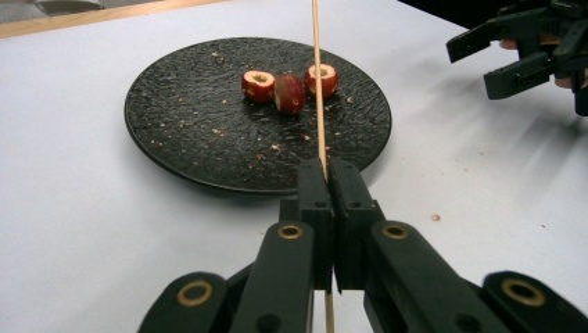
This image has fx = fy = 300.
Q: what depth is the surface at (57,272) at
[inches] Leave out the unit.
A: 6.1
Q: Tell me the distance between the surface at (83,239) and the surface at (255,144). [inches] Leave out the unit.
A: 4.7
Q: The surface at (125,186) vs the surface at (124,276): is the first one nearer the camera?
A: Nope
